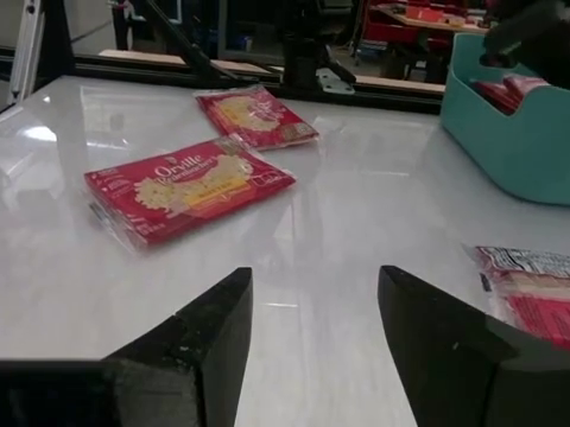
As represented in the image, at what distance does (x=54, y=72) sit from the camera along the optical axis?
0.541 metres

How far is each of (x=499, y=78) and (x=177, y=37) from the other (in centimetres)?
46.2

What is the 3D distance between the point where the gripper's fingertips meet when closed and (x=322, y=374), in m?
0.130

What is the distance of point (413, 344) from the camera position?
8.4cm

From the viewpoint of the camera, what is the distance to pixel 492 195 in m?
0.413

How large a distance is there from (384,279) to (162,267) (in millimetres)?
201

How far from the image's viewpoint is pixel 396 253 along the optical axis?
313 millimetres

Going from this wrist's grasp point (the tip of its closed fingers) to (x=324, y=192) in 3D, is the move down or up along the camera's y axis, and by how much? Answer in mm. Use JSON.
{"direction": "up", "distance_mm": 39}

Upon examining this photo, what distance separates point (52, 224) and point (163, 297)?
0.384 feet

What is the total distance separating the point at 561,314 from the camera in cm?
26.0

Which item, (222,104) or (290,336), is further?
(222,104)

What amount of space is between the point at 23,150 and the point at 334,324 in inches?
13.51

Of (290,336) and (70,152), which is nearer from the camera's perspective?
(290,336)

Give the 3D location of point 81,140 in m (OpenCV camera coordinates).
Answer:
(-0.216, -0.077, 0.401)

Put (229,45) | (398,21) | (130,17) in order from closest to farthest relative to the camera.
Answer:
(130,17), (229,45), (398,21)

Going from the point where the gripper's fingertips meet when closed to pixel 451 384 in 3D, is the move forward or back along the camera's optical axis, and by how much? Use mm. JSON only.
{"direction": "back", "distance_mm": 39}

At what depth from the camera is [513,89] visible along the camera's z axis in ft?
1.572

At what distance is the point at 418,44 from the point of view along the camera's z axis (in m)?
2.894

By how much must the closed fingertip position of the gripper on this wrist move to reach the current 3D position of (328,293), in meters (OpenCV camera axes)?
(0.022, 0.037, 0.159)

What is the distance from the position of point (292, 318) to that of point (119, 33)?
270.0 centimetres

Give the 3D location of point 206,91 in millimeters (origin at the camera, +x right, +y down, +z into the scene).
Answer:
(-113, -173, 545)

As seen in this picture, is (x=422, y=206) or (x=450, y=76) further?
(x=450, y=76)

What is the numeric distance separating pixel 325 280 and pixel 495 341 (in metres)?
0.215

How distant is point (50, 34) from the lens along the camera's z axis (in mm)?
516

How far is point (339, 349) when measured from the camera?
9.09 inches

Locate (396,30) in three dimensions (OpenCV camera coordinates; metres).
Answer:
(0.900, -1.487, 3.128)

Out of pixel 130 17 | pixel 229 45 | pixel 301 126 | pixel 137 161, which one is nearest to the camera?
pixel 137 161
